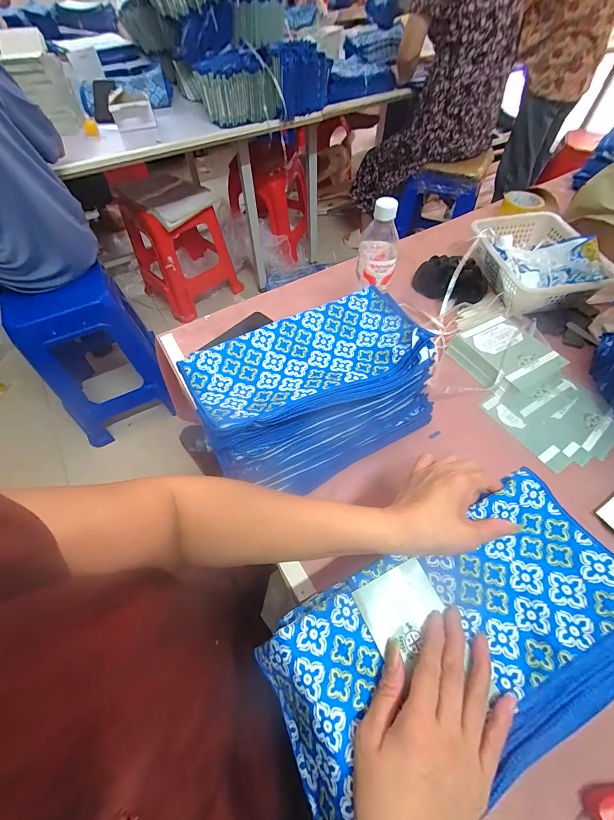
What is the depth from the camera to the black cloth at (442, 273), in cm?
69.5
